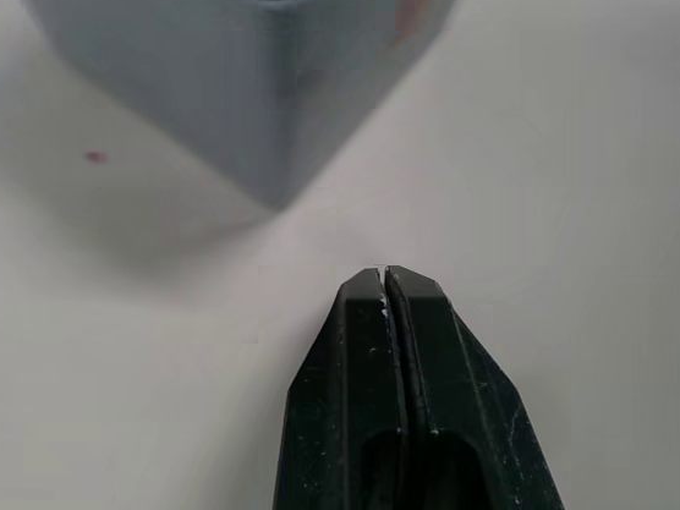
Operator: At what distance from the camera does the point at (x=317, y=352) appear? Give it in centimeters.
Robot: Depth: 7.0cm.
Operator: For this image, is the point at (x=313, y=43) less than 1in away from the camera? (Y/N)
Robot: N
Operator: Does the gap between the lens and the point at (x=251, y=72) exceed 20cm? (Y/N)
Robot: N
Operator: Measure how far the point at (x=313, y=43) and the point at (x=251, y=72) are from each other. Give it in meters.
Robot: Looks like 0.010m.
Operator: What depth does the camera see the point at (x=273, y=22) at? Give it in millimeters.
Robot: Around 60mm.
